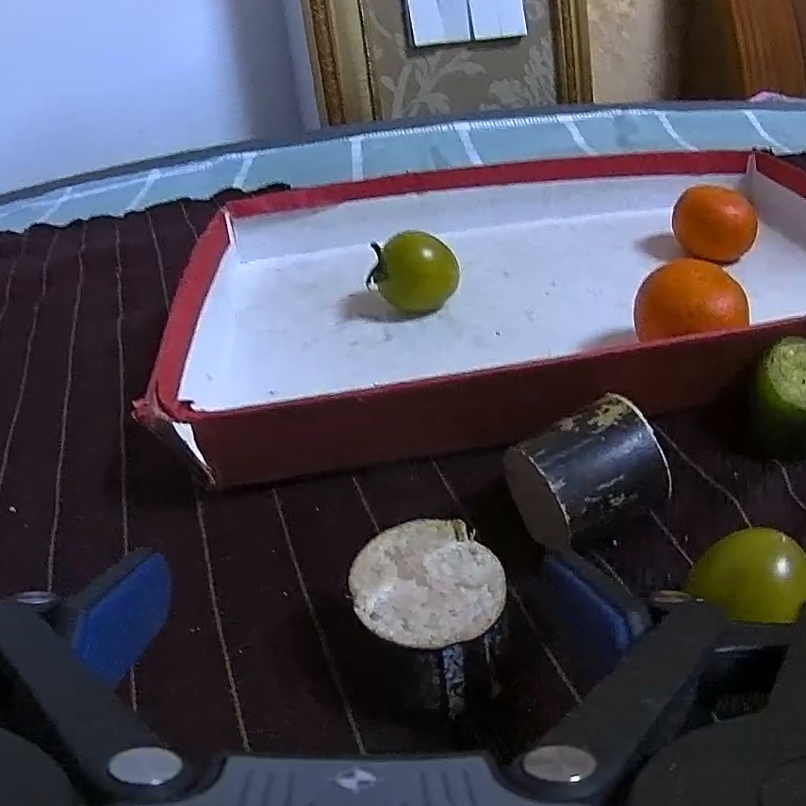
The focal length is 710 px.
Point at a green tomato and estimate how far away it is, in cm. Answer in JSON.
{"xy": [416, 273], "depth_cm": 28.6}
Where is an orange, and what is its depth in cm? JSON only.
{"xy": [715, 222], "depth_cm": 29.3}
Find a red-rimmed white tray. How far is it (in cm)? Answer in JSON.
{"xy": [285, 371], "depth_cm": 27.3}
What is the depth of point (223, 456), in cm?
20.5
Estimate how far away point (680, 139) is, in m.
0.510
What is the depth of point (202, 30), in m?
0.839
